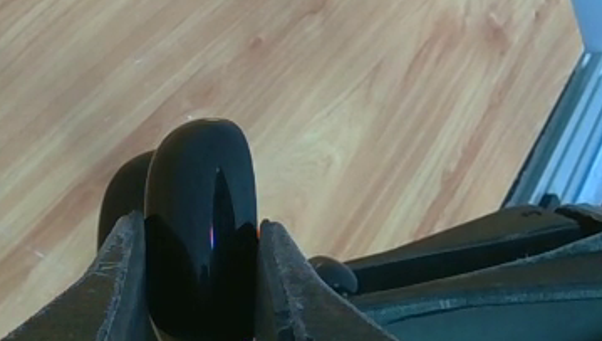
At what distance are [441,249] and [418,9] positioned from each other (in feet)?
1.215

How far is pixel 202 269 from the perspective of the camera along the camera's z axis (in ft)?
0.440

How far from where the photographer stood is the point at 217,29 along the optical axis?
1.216 feet

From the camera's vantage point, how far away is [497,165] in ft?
2.028

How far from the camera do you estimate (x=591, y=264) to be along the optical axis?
162mm

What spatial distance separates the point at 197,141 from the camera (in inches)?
5.71

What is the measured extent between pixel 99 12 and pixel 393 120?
0.788 feet

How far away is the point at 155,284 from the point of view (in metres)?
0.136

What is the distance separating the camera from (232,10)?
37.9 cm

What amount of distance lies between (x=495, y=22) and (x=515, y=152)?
0.370ft

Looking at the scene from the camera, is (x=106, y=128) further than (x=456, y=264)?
Yes

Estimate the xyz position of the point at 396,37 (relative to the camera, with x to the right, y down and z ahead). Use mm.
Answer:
(63, -90, 502)

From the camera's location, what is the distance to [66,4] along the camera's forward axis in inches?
11.87

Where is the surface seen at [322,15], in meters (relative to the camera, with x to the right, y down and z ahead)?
(0.012, -0.093, 0.440)

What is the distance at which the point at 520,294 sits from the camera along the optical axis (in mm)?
155

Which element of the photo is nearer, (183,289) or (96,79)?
(183,289)

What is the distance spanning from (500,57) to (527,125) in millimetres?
75

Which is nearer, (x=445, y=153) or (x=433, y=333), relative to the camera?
(x=433, y=333)

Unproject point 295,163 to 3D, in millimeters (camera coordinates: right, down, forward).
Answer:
(-4, -4, 420)

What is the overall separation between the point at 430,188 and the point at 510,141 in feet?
0.453

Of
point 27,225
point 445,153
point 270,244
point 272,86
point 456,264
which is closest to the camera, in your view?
point 270,244

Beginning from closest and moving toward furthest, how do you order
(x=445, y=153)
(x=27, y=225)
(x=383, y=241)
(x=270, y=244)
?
(x=270, y=244) < (x=27, y=225) < (x=383, y=241) < (x=445, y=153)

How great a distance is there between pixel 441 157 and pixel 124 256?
451 mm
